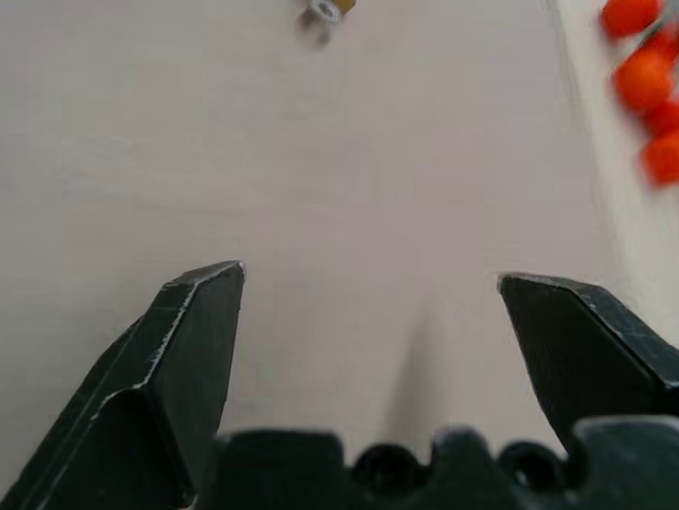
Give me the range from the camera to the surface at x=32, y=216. Roughly 8 centimetres.
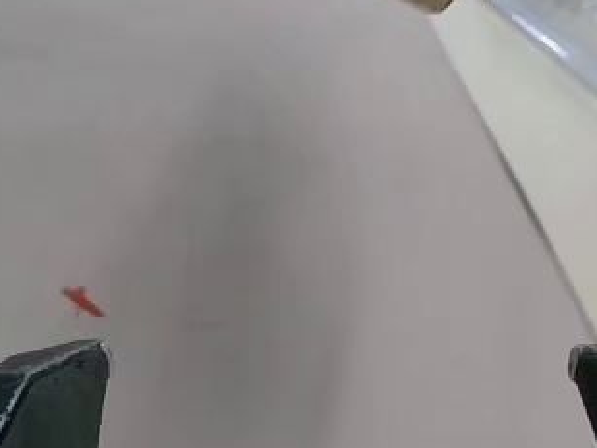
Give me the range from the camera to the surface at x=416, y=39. Roughly 44 centimetres.
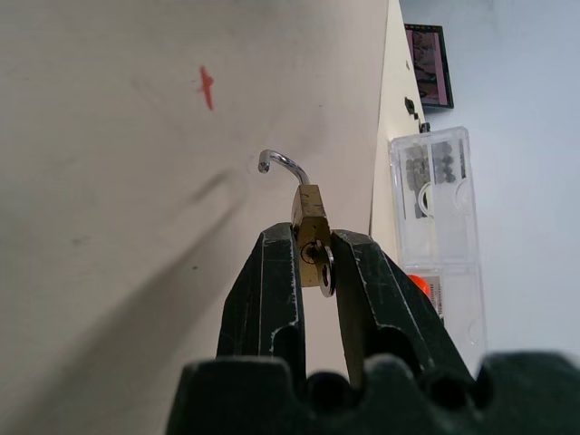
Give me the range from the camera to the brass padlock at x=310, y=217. Roughly 10 centimetres.
